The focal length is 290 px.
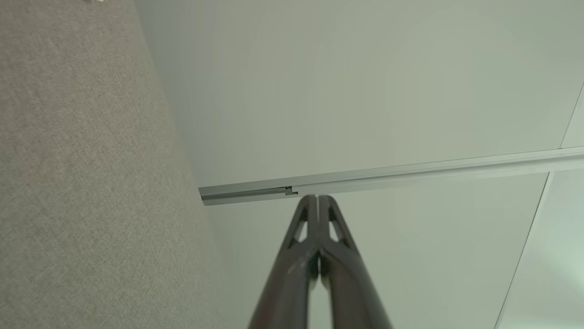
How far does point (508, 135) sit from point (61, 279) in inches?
35.55

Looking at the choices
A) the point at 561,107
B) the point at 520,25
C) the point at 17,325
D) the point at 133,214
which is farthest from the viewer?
the point at 561,107

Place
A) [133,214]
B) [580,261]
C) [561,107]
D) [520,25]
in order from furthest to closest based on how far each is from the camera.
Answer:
1. [580,261]
2. [561,107]
3. [520,25]
4. [133,214]

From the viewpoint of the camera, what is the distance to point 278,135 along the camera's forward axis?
71.0 cm

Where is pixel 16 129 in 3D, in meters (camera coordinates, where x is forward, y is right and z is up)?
(0.174, -0.155, 0.020)

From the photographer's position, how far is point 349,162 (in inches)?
29.44

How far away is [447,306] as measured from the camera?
1039 mm

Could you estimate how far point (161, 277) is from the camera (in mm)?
294

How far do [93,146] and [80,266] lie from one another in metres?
0.089

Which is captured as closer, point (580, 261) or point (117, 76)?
point (117, 76)

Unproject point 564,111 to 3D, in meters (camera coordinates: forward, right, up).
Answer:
(0.669, 0.711, 0.141)

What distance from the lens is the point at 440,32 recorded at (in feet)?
1.962

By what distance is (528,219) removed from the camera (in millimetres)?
846

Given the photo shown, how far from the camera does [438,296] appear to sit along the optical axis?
3.315ft

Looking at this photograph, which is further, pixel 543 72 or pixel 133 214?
pixel 543 72

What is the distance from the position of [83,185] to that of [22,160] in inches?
1.82

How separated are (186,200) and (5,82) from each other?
9.72 inches

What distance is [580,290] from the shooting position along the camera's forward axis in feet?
3.367

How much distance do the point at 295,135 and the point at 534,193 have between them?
761 mm

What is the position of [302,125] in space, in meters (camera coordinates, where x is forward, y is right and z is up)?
(0.699, 0.028, 0.093)

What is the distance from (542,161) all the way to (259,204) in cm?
82.0

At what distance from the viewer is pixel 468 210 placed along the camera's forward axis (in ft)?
2.723

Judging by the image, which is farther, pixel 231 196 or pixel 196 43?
pixel 231 196
